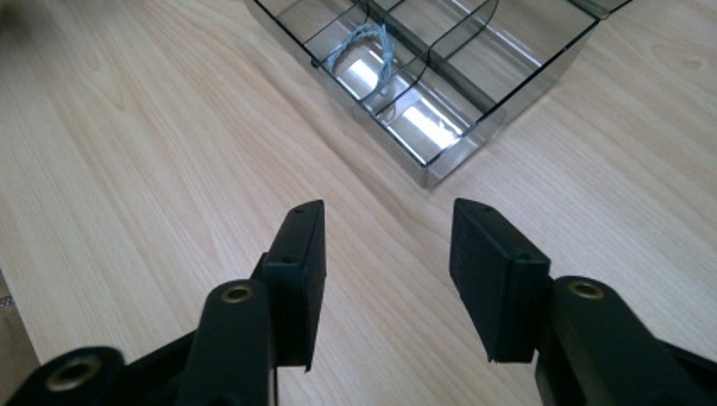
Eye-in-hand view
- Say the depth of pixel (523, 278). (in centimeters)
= 7.0
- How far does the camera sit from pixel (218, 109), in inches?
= 10.2
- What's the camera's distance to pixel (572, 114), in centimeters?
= 22.3
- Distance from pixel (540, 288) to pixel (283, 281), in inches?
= 2.0
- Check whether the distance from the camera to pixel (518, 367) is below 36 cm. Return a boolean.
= True
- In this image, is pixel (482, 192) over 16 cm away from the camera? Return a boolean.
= True
